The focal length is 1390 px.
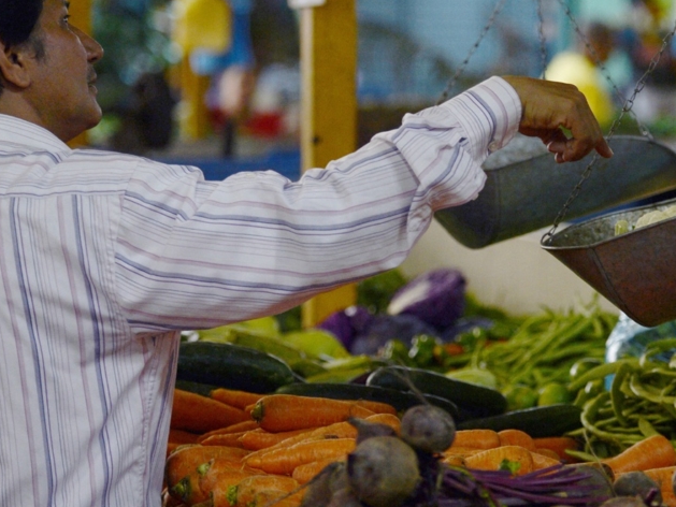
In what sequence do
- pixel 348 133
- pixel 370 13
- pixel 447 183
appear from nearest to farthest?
pixel 447 183
pixel 348 133
pixel 370 13

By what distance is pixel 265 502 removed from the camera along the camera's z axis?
7.81 feet

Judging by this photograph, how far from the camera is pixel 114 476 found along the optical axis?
2.14 metres

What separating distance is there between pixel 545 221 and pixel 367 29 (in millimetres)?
14552

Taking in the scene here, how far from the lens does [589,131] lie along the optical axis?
2208mm

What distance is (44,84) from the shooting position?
2.19 metres

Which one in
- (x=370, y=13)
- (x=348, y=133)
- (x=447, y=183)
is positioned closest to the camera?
(x=447, y=183)

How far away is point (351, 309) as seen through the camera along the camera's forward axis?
5108mm

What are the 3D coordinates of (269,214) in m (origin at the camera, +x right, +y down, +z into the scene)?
(-0.09, -0.05, 1.95)

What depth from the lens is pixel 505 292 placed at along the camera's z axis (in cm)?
540

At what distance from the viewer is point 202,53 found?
12965 mm

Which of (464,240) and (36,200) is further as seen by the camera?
(464,240)

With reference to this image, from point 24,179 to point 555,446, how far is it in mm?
1512

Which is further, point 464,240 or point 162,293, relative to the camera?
point 464,240

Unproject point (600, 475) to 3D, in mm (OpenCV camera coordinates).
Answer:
(400, 340, 2110)

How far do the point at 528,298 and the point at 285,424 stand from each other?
90.7 inches

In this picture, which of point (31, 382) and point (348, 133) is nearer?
point (31, 382)

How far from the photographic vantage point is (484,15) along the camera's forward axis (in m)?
19.2

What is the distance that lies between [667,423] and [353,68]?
212 centimetres

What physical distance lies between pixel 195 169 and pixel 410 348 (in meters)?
2.72

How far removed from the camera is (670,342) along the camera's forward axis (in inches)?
133

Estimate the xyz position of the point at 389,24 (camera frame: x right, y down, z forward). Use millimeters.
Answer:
(675, -3020, 18289)

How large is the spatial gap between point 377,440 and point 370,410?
117 cm
